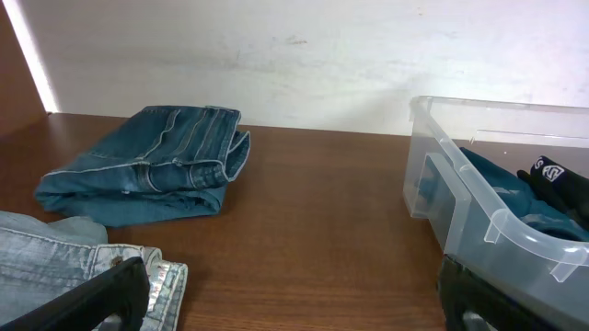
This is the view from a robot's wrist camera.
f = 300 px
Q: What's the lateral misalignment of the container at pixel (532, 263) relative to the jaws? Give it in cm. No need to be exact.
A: 14 centimeters right
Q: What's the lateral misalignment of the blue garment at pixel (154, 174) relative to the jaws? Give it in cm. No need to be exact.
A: 16 centimeters left
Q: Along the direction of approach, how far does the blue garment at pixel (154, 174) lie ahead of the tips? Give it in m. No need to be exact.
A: 0.24 meters
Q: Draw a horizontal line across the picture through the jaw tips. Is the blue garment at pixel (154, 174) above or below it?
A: above
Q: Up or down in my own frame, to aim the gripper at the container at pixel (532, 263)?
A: down
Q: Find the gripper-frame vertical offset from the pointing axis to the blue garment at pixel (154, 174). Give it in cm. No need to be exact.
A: 9 centimeters down
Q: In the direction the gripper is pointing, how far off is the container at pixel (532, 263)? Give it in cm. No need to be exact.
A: 6 centimeters
